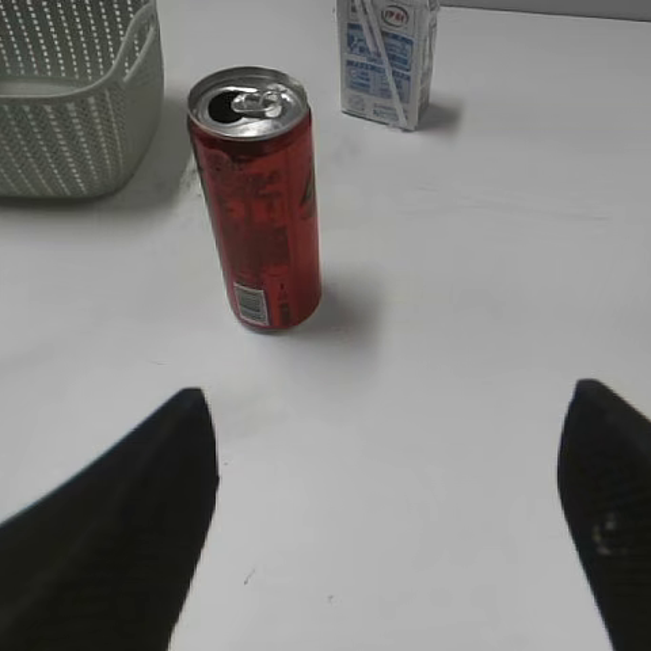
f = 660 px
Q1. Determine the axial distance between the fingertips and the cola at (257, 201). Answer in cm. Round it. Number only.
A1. 20

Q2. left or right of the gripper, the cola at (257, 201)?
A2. left

